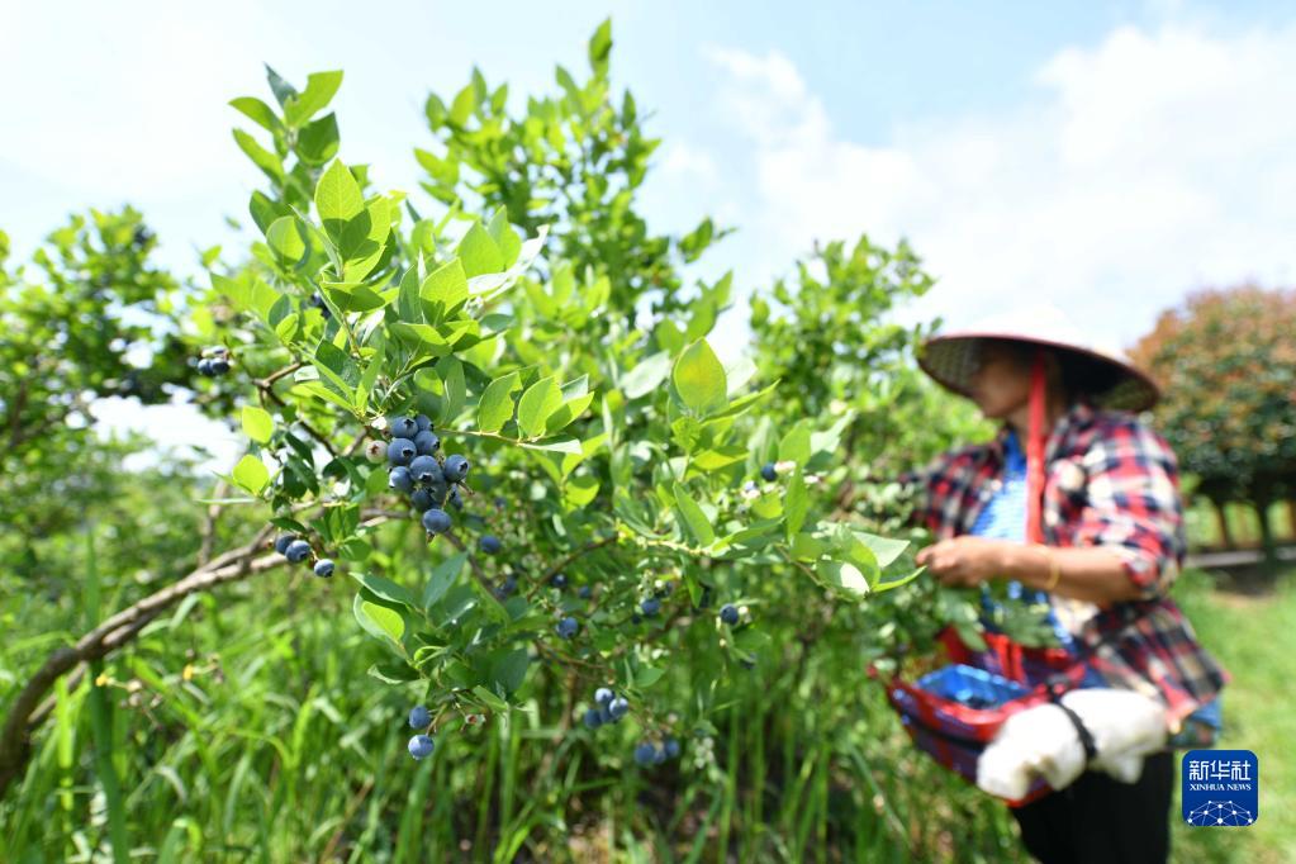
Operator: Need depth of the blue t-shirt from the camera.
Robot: Depth: 1.47 meters.
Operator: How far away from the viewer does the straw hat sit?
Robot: Somewhere near 1.50 meters.
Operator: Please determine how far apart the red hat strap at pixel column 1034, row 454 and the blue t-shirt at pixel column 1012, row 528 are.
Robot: That's roughly 0.13 meters.
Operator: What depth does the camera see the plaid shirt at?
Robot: Maybe 1.35 meters.
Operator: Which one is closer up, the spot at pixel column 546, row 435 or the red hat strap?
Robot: That's the spot at pixel column 546, row 435.
